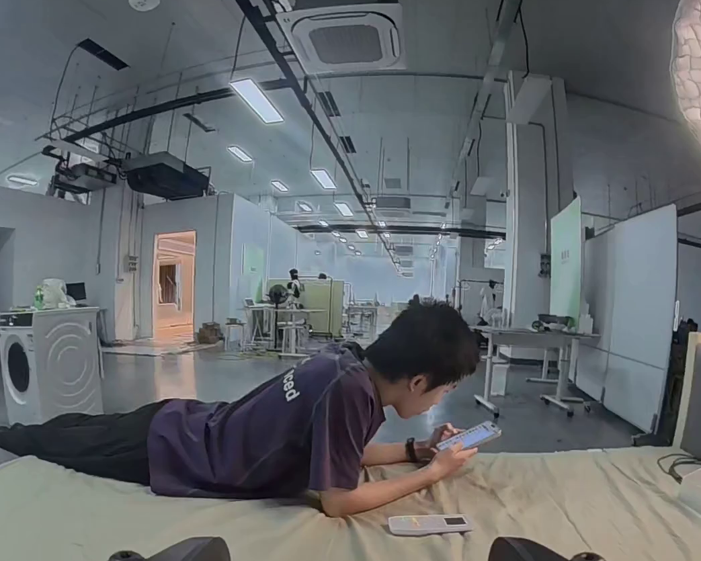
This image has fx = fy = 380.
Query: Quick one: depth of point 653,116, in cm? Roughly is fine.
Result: Roughly 527 cm from the viewpoint.
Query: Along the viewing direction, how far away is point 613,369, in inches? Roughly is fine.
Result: Estimated at 114 in.
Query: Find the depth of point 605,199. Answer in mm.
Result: 5607 mm from the camera.
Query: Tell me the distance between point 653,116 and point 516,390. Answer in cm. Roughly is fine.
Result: Estimated: 596 cm.
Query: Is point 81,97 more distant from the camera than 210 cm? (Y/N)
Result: Y
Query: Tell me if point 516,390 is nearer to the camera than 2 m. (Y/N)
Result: N
